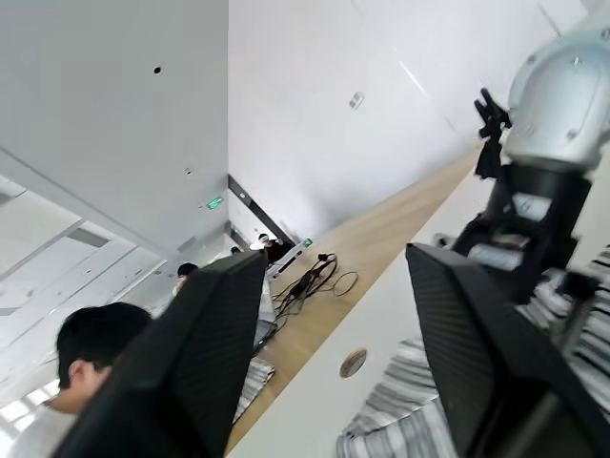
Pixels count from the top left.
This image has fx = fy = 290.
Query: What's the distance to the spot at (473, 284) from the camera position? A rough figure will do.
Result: 0.07 m
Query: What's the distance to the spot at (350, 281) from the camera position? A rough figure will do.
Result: 0.71 m
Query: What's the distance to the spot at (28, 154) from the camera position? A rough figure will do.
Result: 1.42 m
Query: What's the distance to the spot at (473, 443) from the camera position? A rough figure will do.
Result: 0.06 m
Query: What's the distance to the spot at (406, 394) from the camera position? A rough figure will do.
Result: 0.28 m
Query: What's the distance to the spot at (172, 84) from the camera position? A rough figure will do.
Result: 1.75 m
